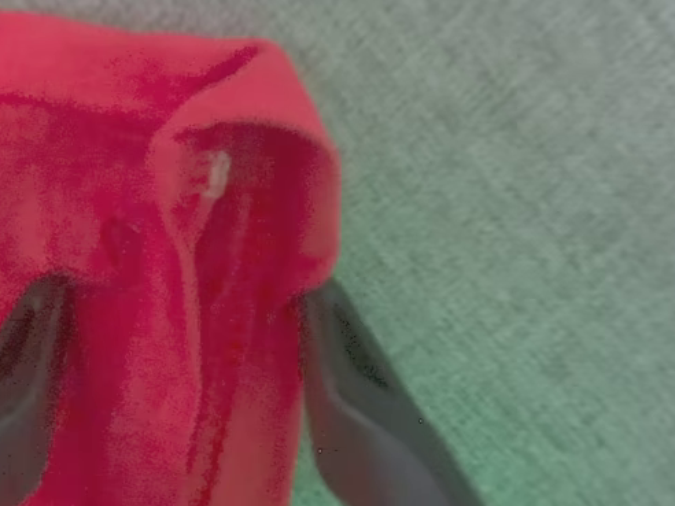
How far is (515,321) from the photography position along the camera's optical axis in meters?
0.114

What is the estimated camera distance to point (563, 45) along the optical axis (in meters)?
0.106

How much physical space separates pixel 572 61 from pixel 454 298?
0.127 feet

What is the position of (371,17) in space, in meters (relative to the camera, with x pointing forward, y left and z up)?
(0.097, -0.005, 0.033)

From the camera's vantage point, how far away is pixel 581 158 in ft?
0.364

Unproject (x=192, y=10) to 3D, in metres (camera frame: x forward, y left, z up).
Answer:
(0.089, 0.019, 0.033)

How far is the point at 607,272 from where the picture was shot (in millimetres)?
117

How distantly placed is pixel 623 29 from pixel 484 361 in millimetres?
53

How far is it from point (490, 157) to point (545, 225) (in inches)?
0.54

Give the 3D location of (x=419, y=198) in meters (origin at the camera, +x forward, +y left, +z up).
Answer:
(0.105, -0.012, 0.008)

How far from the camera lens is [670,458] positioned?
0.421 feet

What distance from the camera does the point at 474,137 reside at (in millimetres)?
105

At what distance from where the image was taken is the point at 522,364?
0.117m

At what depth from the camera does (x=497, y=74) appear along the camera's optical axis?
0.104 metres

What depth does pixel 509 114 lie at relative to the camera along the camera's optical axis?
10.6cm

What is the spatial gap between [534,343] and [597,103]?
0.122 feet

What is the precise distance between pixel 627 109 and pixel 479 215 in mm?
27
